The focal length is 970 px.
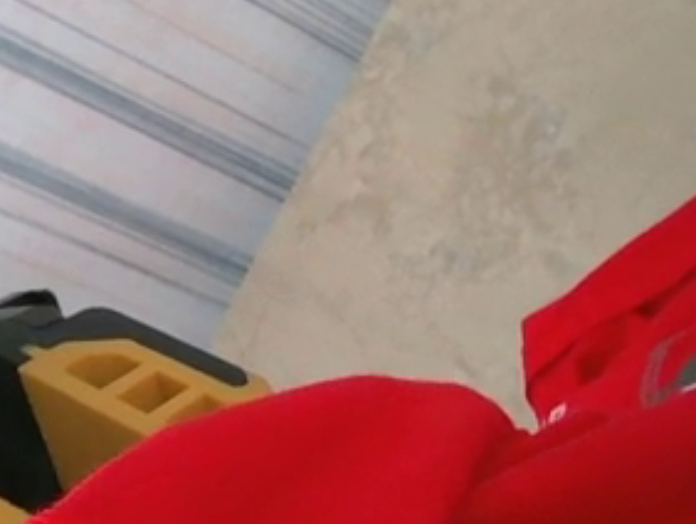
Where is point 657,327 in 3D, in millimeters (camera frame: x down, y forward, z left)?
(24, 364, -107)

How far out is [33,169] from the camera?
0.676 m

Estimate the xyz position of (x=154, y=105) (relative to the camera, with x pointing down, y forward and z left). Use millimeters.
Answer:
(-113, 697, 139)

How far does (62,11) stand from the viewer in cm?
65.2

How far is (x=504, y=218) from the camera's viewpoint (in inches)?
19.35

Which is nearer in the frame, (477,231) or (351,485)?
(351,485)

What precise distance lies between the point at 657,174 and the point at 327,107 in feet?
1.194

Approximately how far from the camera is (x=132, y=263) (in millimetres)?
728

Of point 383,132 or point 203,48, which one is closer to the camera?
point 383,132

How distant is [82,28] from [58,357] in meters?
0.548

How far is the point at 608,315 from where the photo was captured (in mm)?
388

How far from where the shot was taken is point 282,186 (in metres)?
0.756

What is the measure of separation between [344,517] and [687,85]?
1.263 ft

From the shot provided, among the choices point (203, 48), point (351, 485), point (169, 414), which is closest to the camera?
point (351, 485)

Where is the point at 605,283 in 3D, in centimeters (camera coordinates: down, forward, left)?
(0.9, 39.4, -9.6)

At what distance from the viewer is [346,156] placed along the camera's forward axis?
0.645 m

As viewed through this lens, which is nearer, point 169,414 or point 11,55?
point 169,414

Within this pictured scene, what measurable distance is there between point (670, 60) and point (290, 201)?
294 mm

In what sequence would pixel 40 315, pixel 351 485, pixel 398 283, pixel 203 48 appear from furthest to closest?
pixel 203 48 → pixel 398 283 → pixel 40 315 → pixel 351 485

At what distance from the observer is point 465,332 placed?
0.480 meters

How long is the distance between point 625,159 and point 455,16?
19.6 cm

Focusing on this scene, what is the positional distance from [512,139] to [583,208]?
0.074 m

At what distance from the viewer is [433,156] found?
0.562m
